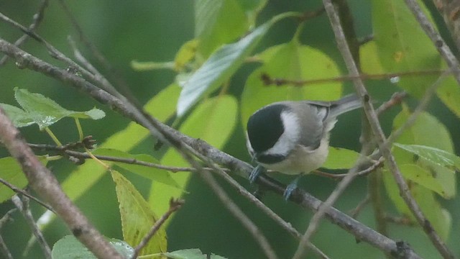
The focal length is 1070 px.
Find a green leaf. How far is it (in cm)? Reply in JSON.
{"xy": [121, 144], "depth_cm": 58.8}
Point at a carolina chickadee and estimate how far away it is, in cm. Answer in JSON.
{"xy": [293, 135], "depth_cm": 75.3}
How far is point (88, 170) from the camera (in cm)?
58.5
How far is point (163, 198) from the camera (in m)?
0.580
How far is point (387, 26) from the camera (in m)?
0.556
